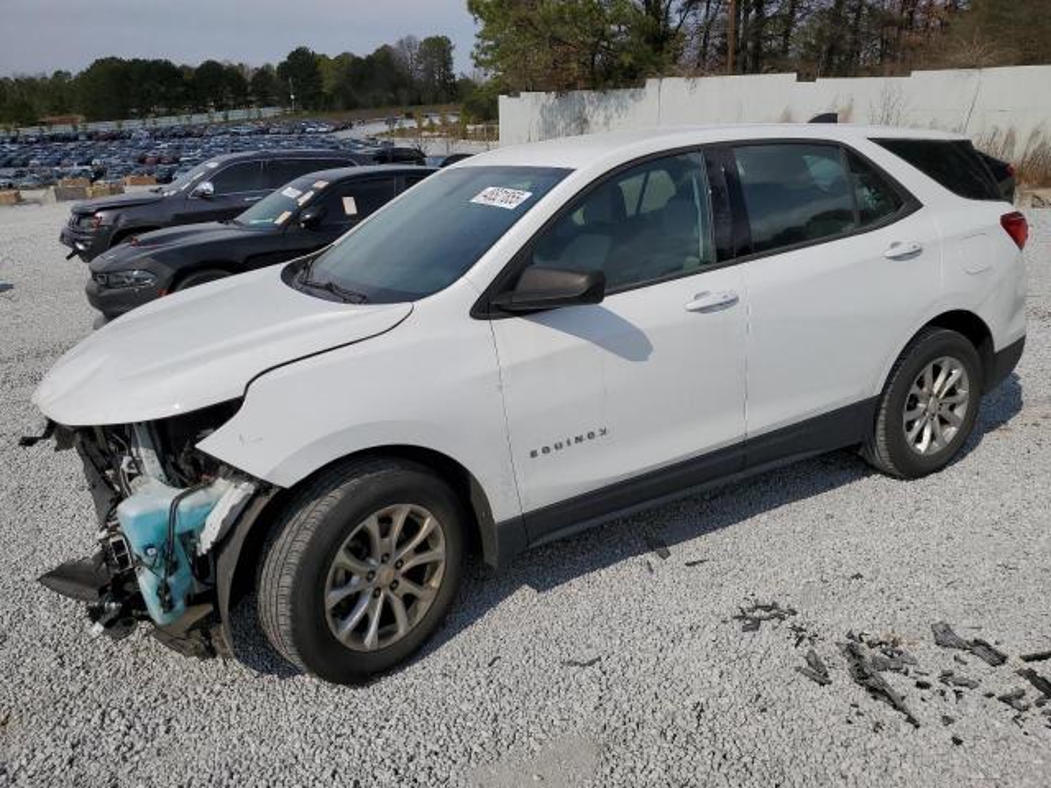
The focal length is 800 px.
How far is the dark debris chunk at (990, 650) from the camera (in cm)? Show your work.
Endpoints: (970, 641), (1005, 663)
True size ≈ 14.4 cm
Size in the image = √((1005 − 970)² + (663 − 641)²) = 41 px
Distance from the camera = focal length × true size / size in the image = 800 × 14.4 / 41 = 281.0 cm
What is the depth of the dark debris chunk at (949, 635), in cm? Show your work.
Endpoints: (933, 623), (962, 650)
True size ≈ 14.4 cm
Size in the image = √((962 − 933)² + (650 − 623)²) = 40 px
Distance from the camera = focal length × true size / size in the image = 800 × 14.4 / 40 = 288.0 cm
